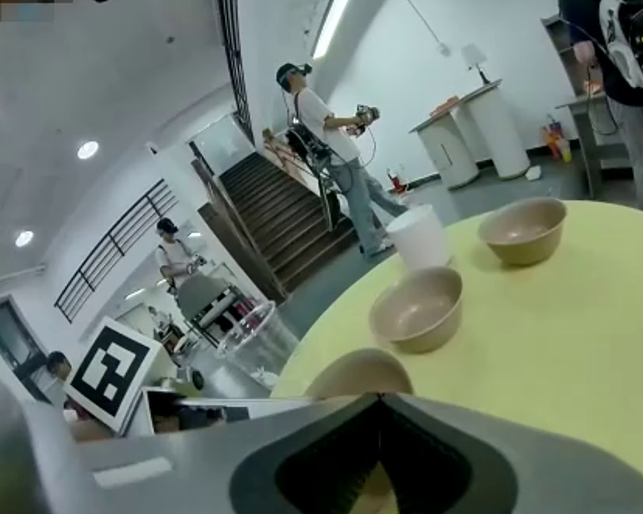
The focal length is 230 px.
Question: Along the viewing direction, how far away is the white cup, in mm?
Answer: 319 mm

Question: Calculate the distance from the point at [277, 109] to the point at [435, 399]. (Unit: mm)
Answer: 4739 mm

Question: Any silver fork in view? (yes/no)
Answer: no

